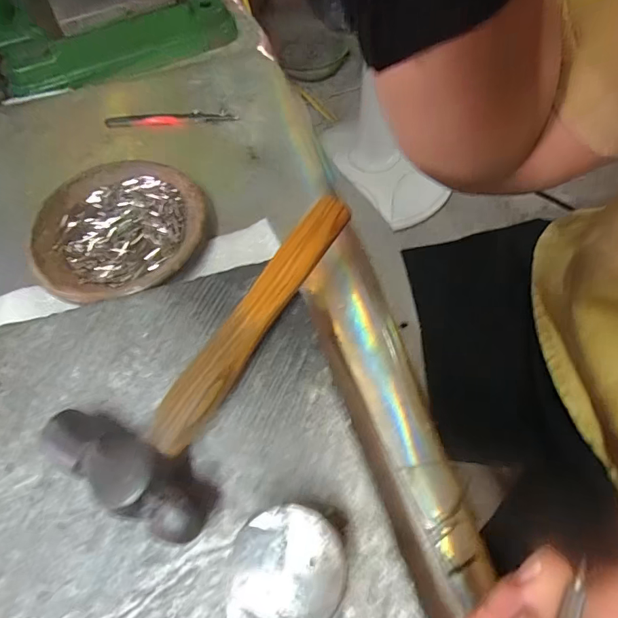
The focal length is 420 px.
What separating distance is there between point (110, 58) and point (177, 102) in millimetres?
92

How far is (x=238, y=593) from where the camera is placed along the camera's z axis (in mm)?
120

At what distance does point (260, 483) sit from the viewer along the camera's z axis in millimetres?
152

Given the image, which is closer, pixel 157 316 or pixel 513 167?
pixel 157 316

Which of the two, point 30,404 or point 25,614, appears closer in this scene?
point 25,614

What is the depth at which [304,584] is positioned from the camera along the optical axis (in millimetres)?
120

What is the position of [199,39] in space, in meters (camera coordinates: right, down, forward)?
(-0.104, -0.255, 0.394)

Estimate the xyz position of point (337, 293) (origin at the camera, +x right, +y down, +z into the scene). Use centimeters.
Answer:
(1.7, -0.9, 25.4)

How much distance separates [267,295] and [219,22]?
0.356m

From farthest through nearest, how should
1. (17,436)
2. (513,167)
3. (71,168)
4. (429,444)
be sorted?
(71,168)
(513,167)
(429,444)
(17,436)

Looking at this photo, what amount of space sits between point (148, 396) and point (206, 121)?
0.249 m

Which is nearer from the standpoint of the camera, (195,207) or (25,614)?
(25,614)

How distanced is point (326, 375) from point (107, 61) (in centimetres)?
37.5

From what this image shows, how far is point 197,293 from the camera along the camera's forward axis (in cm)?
19.2

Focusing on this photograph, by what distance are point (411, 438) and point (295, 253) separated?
113 mm

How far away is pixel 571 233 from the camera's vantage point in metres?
0.356

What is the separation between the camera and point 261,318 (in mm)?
170

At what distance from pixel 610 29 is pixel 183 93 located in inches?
11.85

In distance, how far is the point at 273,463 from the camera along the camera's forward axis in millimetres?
156

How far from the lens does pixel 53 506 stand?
0.150 meters

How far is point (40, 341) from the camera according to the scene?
18.2cm

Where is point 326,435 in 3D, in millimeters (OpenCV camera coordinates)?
(7, 49, 160)

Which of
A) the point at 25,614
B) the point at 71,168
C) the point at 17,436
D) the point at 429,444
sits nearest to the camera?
the point at 25,614
